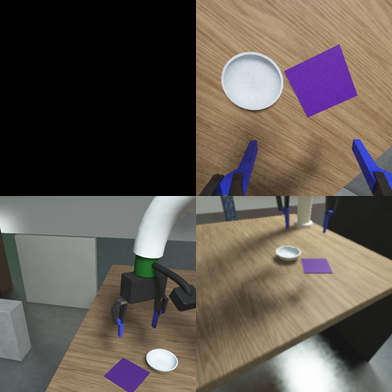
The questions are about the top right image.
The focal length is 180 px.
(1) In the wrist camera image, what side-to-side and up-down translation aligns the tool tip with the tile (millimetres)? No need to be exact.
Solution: 32 right, then 28 up
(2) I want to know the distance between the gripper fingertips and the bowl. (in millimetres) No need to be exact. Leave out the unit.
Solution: 127
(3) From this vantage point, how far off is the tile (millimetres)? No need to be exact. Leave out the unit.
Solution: 259
